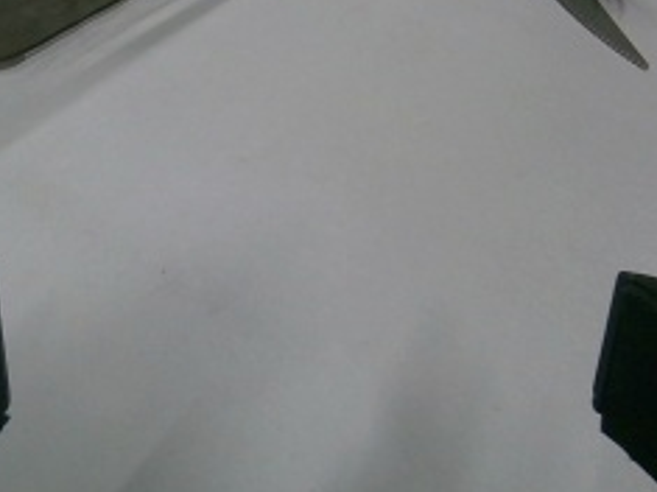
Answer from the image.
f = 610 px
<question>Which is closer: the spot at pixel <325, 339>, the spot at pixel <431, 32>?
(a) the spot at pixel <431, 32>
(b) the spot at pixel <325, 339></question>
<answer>b</answer>
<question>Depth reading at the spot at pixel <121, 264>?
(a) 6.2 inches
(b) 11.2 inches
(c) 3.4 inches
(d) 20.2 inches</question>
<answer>a</answer>
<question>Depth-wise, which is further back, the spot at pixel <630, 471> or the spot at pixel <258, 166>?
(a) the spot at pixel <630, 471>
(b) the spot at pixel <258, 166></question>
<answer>b</answer>
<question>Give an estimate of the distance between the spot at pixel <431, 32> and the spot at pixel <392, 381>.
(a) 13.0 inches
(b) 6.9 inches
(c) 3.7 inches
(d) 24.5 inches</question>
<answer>b</answer>
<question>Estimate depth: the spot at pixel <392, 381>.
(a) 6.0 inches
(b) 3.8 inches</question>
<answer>a</answer>
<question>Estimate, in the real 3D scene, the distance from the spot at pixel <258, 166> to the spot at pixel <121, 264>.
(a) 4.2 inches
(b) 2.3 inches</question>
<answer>b</answer>
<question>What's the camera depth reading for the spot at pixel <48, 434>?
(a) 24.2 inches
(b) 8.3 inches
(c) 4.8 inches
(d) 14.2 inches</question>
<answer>c</answer>
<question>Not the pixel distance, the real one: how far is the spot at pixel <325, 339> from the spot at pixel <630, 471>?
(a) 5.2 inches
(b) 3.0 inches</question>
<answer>b</answer>
